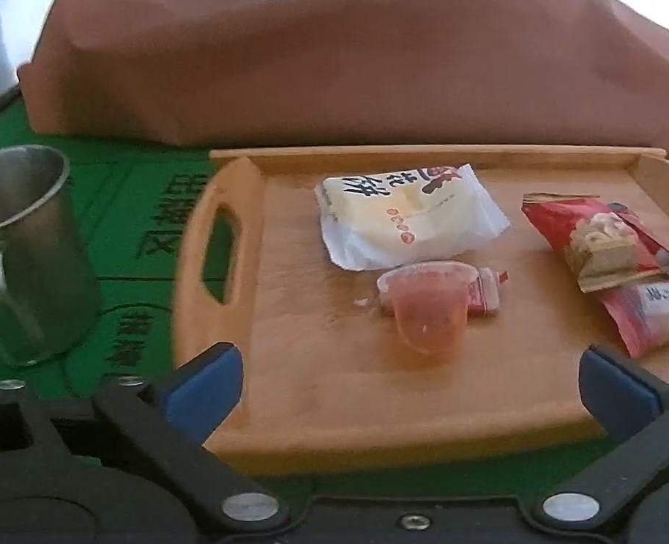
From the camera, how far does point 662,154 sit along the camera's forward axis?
0.402m

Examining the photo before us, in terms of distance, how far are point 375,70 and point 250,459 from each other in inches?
14.56

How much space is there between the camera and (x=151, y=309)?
30.6cm

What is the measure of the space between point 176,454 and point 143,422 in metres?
0.012

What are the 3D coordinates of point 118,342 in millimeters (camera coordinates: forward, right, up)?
(285, -120, -40)

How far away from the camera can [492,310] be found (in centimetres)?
27.8

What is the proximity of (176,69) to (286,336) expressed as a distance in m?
0.280

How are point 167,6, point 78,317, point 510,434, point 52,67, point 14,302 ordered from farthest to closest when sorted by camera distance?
point 167,6 > point 52,67 > point 78,317 > point 14,302 > point 510,434

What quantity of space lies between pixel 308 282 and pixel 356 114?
198 mm

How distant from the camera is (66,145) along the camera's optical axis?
47.6cm

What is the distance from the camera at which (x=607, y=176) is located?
1.325 feet

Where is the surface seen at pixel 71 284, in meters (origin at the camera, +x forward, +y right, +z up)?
(0.268, -0.141, -0.009)

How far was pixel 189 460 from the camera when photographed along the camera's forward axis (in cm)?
7.5

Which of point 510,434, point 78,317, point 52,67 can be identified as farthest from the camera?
point 52,67

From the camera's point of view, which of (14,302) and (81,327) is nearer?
(14,302)

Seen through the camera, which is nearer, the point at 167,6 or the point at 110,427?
the point at 110,427

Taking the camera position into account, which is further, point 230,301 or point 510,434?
point 230,301

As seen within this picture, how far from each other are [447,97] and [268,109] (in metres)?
0.157

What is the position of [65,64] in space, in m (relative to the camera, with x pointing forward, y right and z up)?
(0.420, -0.246, 0.175)

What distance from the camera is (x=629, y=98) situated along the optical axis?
18.03 inches

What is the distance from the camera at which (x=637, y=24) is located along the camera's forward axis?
0.565 metres

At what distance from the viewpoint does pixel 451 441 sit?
20.7cm

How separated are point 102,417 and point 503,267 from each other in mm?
268
